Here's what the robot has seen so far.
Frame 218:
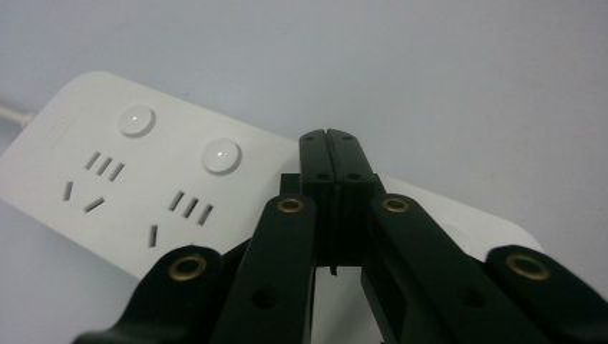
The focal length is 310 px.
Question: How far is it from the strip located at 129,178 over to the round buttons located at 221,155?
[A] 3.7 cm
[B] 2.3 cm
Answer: A

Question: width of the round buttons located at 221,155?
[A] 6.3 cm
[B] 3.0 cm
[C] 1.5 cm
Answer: C

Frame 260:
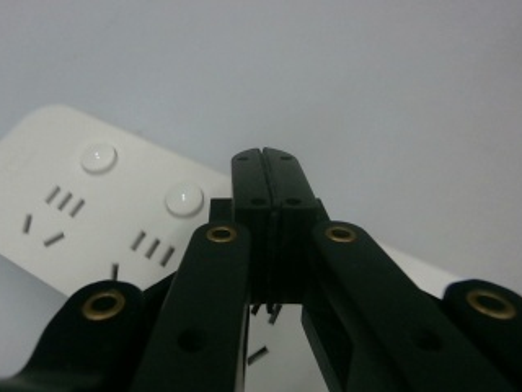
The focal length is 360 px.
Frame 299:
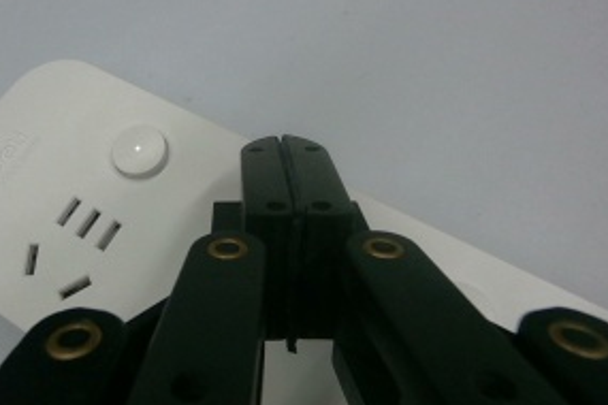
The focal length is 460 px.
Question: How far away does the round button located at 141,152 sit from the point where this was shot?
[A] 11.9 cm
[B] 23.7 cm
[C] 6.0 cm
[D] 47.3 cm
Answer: A

